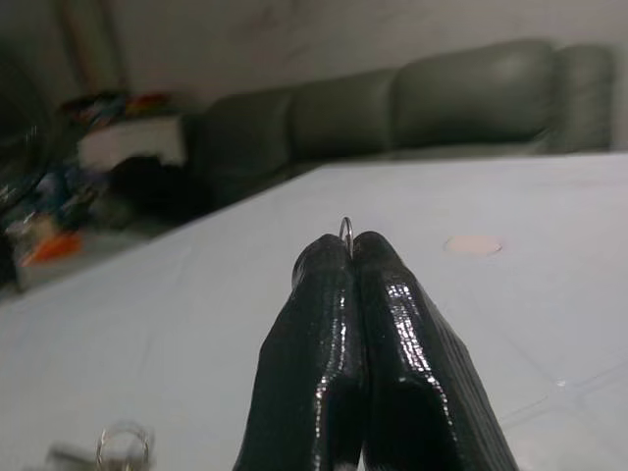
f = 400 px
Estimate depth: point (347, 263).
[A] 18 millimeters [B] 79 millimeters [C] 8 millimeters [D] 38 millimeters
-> B
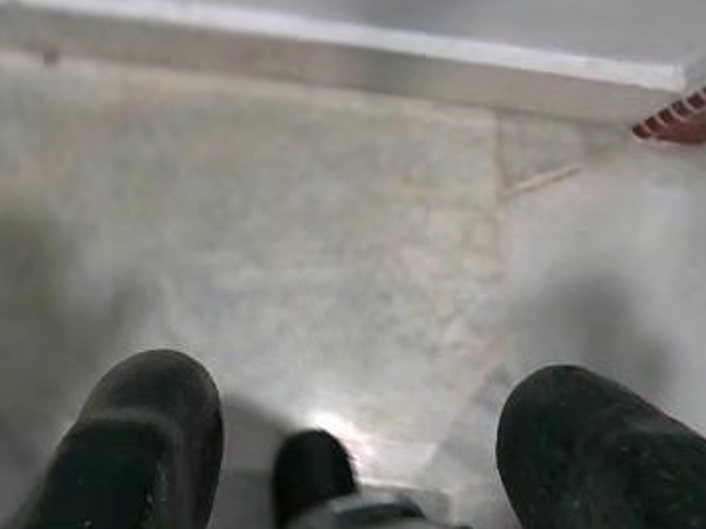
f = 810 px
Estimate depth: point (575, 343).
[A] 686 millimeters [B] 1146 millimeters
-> A
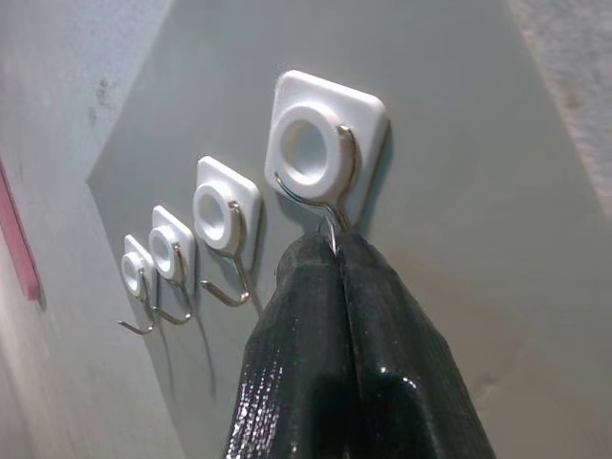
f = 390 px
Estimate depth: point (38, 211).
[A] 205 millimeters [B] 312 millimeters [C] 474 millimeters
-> C
